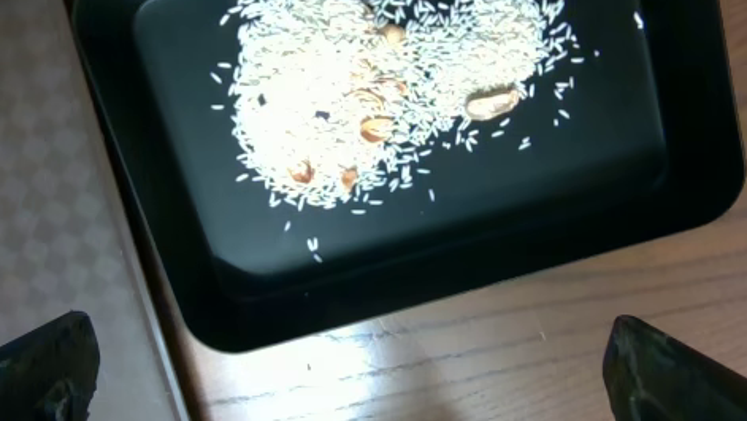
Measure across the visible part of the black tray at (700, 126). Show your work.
True size ≈ 27.5 cm
Edge pixels: (120, 168), (717, 1)
Apparent size = √((717 - 120)² + (168 - 1)²) = 620 px
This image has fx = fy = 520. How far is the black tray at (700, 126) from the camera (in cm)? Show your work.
Depth = focal length · true size / apparent size = 520 · 27.5 / 620 = 23.1 cm
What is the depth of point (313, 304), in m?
0.270
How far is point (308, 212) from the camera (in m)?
0.275
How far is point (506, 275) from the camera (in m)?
0.244
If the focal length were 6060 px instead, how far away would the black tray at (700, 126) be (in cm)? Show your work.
Depth = focal length · true size / apparent size = 6060 · 27.5 / 620 = 268.8 cm
